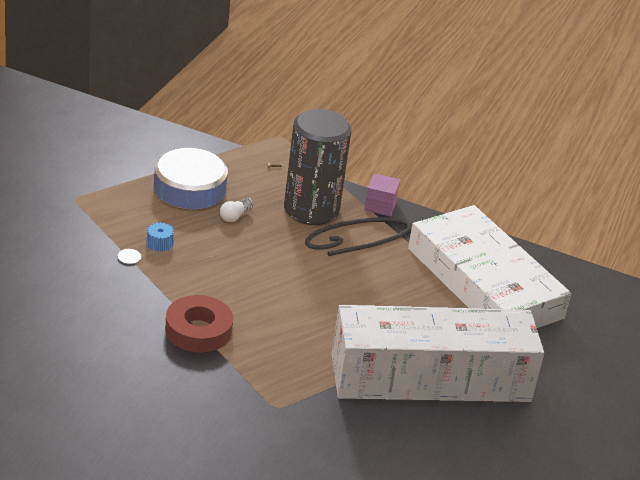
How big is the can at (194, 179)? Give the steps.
True size ~ 8.3 cm
Edge pixels: (154, 179), (226, 179)
Apparent size = 226 - 154 = 72 px
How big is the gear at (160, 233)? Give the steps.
True size ~ 3.1 cm
Edge pixels: (159, 250), (161, 223)
Apparent size = sqrt((161 - 159)**2 + (250 - 223)**2) = 27 px
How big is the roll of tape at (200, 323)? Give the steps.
True size ~ 6.9 cm
Edge pixels: (165, 323), (232, 323)
Apparent size = 232 - 165 = 67 px
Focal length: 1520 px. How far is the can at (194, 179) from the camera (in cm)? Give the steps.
Distance = focal length * true size / apparent size = 1520 * 8.3 / 72 = 175.2 cm
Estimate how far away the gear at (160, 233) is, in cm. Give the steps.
Distance = focal length * true size / apparent size = 1520 * 3.1 / 27 = 174.5 cm
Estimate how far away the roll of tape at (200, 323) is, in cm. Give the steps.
Distance = focal length * true size / apparent size = 1520 * 6.9 / 67 = 156.5 cm
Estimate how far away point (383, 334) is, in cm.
150.5
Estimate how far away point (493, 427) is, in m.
1.515
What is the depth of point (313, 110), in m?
1.726
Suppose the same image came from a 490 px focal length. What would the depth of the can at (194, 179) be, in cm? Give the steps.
Distance = focal length * true size / apparent size = 490 * 8.3 / 72 = 56.5 cm
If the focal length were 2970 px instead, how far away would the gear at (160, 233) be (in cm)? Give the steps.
Distance = focal length * true size / apparent size = 2970 * 3.1 / 27 = 341.0 cm
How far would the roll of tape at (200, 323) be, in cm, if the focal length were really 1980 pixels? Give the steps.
Distance = focal length * true size / apparent size = 1980 * 6.9 / 67 = 203.9 cm
